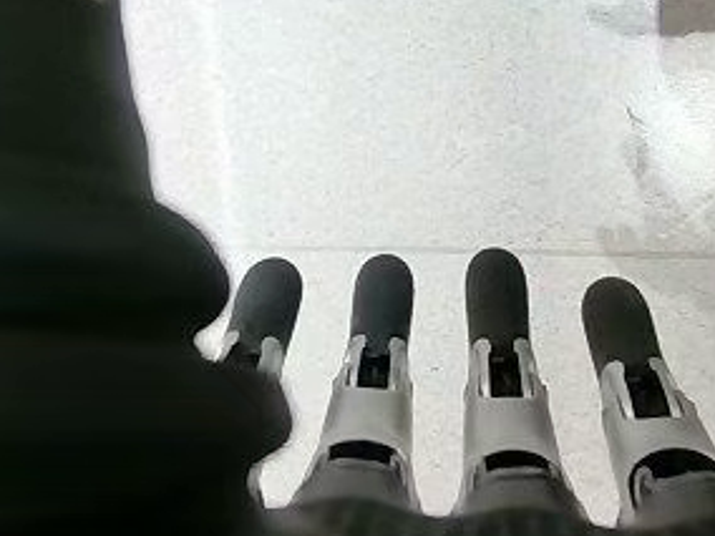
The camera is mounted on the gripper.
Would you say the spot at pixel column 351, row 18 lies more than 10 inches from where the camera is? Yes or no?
yes

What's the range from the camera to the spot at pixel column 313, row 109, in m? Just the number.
0.680

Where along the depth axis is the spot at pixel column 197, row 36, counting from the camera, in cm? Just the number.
70.2

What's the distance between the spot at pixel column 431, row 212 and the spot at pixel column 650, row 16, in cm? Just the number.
23.5

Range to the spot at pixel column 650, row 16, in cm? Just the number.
56.3

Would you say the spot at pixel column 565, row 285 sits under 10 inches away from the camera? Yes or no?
no

